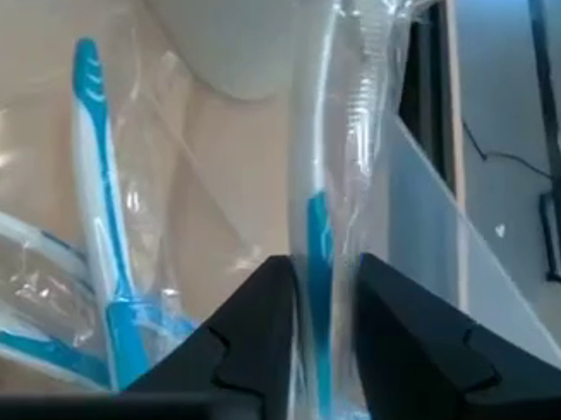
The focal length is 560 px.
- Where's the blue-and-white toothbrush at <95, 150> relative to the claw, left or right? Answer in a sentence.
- For alignment with the blue-and-white toothbrush at <95, 150>, the direction of travel is left.
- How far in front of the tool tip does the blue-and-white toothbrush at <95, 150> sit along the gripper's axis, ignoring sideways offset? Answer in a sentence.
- Along the tool axis, the blue-and-white toothbrush at <95, 150> sits beyond the tool tip by 1.9 in.
